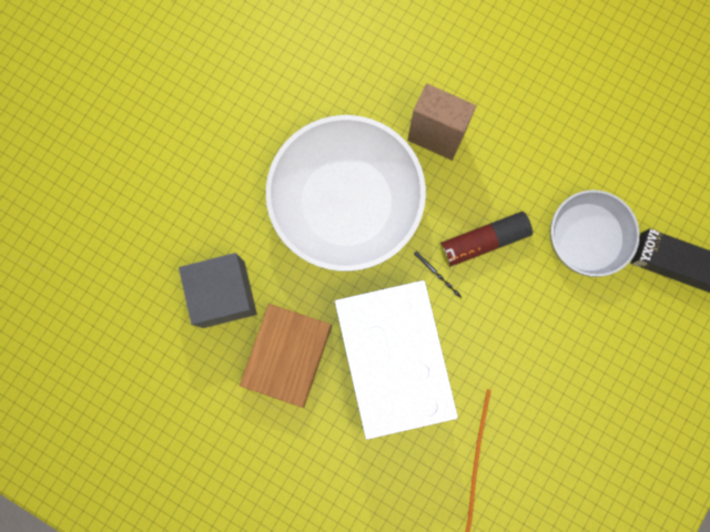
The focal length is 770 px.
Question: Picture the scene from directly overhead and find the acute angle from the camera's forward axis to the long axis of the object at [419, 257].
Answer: 42 degrees.

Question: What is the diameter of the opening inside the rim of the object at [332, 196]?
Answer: 11.3 cm.

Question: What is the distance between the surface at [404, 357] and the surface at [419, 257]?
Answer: 9.9 cm.

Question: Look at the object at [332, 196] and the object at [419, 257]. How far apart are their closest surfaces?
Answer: 2.2 cm.

